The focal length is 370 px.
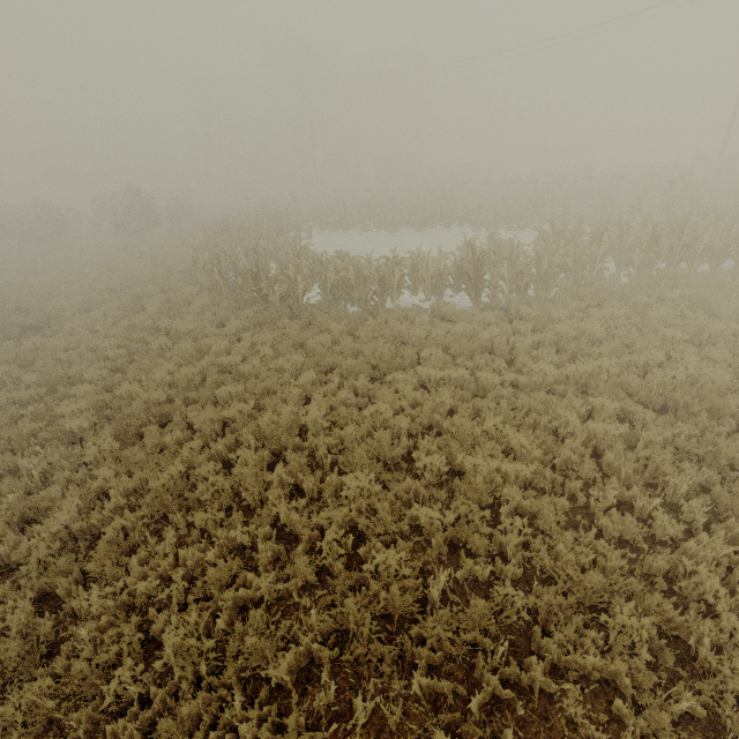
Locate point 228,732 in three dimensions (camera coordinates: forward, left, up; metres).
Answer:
(3.79, 1.45, -3.72)

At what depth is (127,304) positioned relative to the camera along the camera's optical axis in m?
14.2

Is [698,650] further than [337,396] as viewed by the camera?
No

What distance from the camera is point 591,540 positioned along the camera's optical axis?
4965 mm

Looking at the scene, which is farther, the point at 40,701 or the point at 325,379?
the point at 325,379

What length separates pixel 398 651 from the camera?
4.11m

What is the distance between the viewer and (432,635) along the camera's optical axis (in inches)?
162

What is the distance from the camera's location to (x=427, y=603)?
4.65m

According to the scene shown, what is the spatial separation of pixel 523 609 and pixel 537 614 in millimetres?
155

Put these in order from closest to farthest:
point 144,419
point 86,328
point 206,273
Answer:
1. point 144,419
2. point 86,328
3. point 206,273

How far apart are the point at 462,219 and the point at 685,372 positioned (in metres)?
18.4

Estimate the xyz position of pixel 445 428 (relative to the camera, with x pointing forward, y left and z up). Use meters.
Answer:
(6.99, -1.43, -1.13)

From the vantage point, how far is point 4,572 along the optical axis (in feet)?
18.4

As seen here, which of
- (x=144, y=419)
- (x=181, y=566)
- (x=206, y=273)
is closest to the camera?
(x=181, y=566)

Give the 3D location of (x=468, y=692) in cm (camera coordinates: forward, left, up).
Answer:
(387, -103, -338)

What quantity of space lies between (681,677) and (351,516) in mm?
3982

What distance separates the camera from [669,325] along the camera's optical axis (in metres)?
9.58

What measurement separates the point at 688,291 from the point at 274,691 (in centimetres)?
1364

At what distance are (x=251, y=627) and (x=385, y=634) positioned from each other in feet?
5.22

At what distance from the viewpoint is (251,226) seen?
24047 millimetres

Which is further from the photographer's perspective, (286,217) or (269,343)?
(286,217)
